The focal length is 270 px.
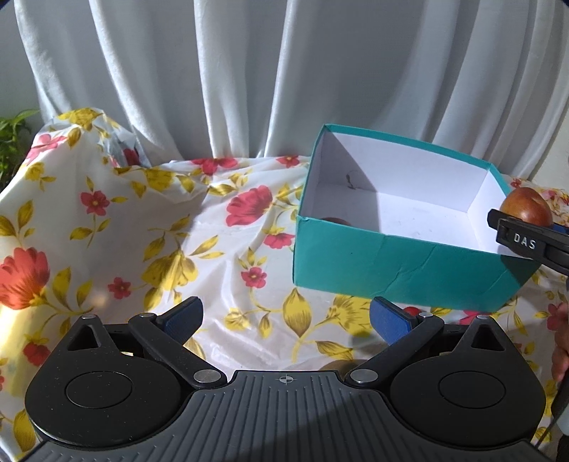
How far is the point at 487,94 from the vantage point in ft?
1.163

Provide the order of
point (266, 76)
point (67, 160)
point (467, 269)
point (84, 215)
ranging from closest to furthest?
point (467, 269), point (67, 160), point (84, 215), point (266, 76)

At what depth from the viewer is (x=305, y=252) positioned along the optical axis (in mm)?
254

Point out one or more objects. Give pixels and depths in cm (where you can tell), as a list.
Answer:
- box (398, 274): 24.5 cm
- held apple (526, 210)
- floral cloth (160, 227): 35.5 cm

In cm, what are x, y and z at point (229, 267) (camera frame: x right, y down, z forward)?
(-6.5, 3.9, 30.8)

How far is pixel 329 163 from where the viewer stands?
404 mm

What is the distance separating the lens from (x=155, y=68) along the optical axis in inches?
13.52

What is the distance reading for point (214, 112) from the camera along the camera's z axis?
1.255 feet

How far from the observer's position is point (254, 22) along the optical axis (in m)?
0.292

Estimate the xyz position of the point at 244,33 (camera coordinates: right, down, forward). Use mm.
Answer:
(-59, -290, 299)

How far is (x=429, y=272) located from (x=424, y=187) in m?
0.209

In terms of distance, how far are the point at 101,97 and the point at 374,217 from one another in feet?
1.693

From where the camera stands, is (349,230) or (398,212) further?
(398,212)

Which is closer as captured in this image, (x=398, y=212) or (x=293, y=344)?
(x=293, y=344)

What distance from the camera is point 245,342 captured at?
0.255m

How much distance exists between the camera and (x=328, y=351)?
249 millimetres

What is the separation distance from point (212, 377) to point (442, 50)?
1.717 ft

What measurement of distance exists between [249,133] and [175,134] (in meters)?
0.143
